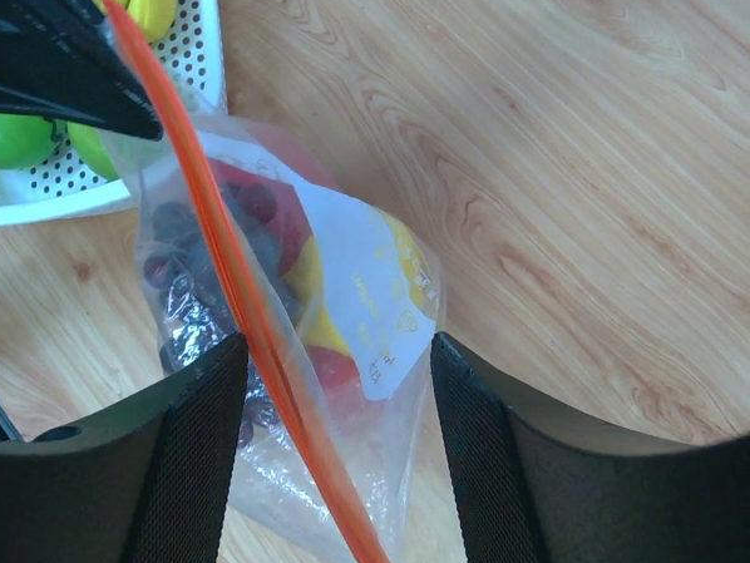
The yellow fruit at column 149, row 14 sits 32.1 centimetres from the gripper's fingertips.
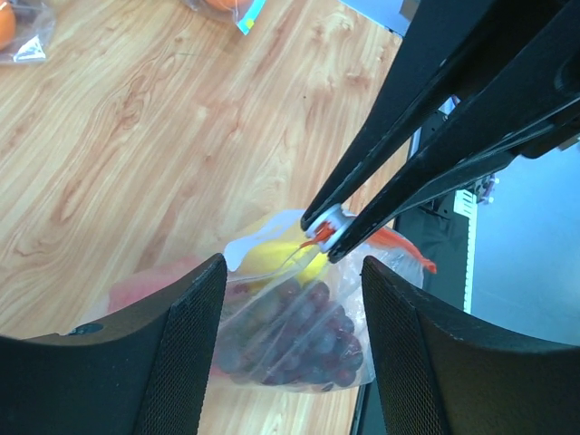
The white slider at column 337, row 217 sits 4.6 centimetres from the gripper's fingertips.
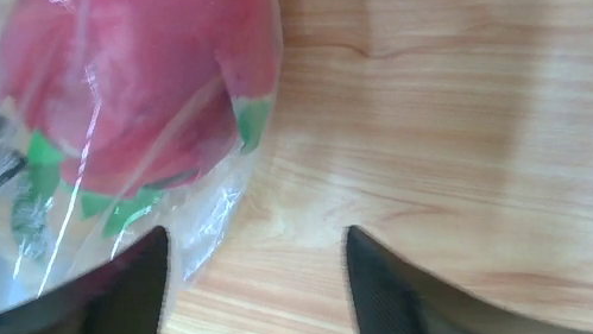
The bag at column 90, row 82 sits 7.3 centimetres from the gripper's fingertips.
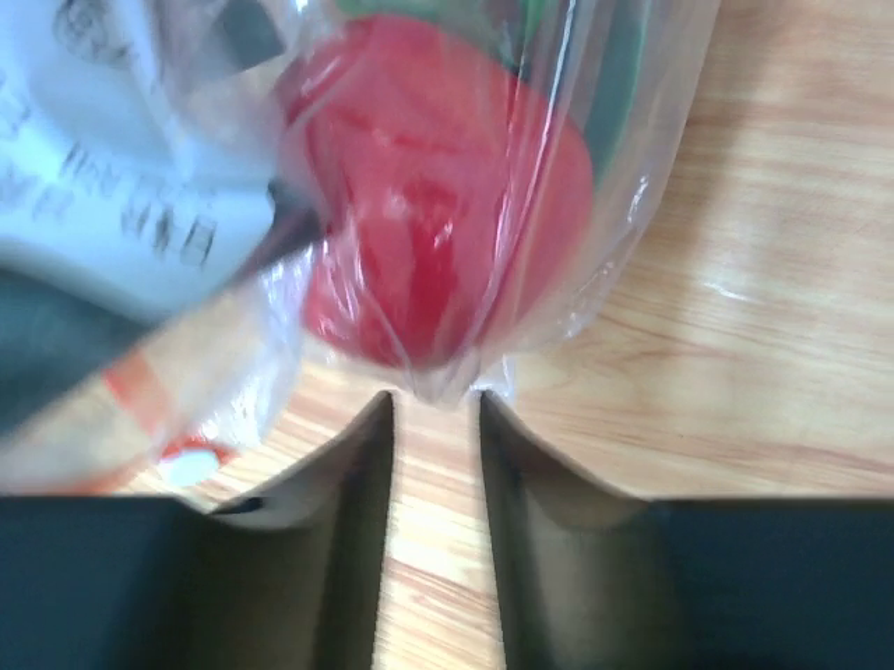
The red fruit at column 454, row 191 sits 6.1 centimetres from the gripper's fingertips.
